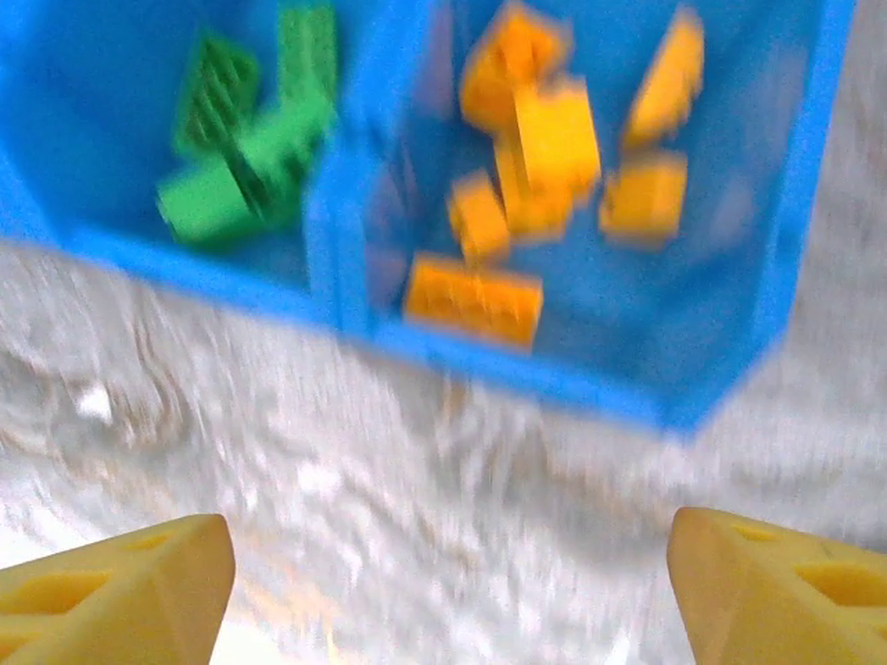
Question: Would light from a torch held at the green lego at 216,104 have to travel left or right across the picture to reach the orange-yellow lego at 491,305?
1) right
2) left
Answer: 1

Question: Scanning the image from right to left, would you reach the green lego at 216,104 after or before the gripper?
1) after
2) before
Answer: 1

